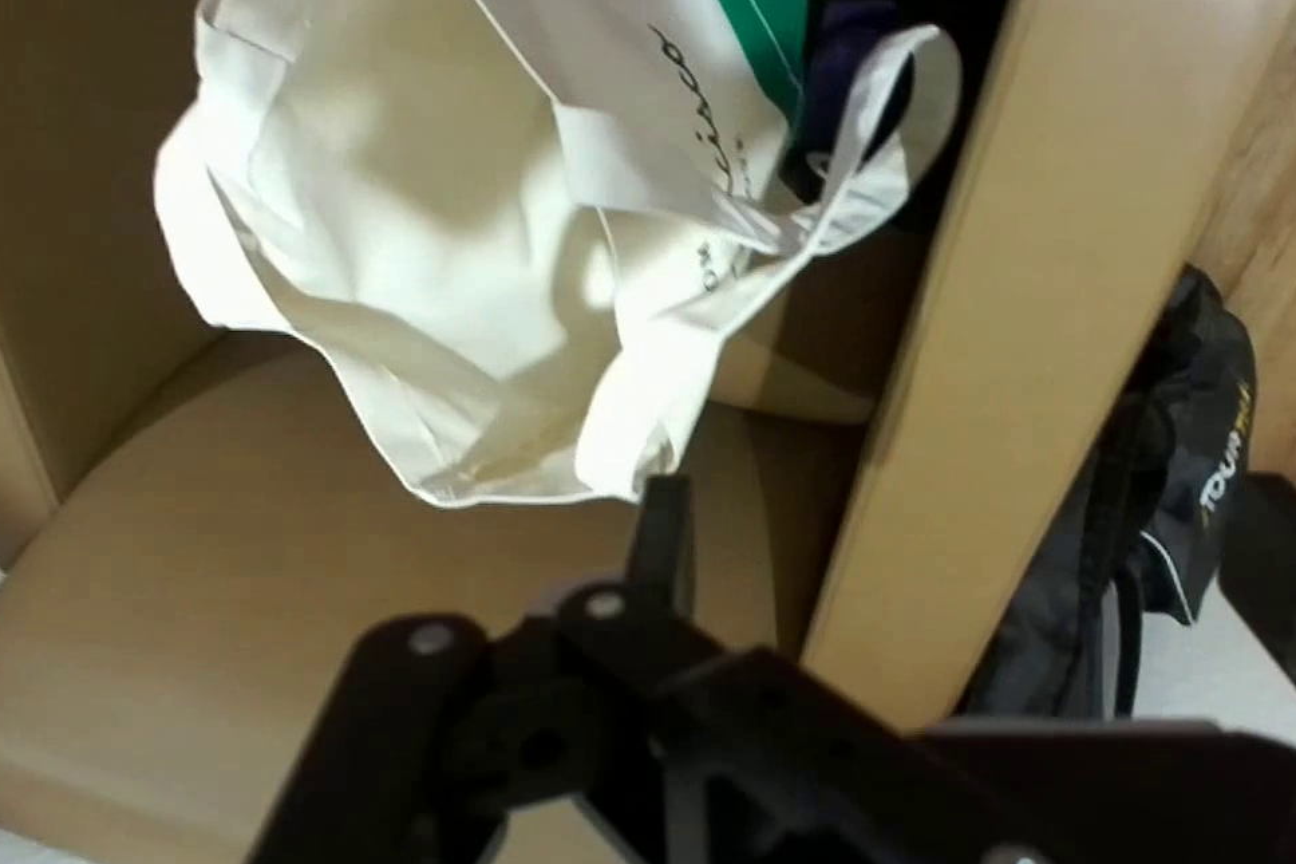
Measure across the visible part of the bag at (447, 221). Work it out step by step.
Physical span ≈ 33.0 cm
Edges: (159, 221), (885, 221)
Span in the image = 885 − 159 = 726 px
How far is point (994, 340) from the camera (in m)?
0.455
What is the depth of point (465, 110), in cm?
52.4
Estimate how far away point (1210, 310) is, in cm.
100.4
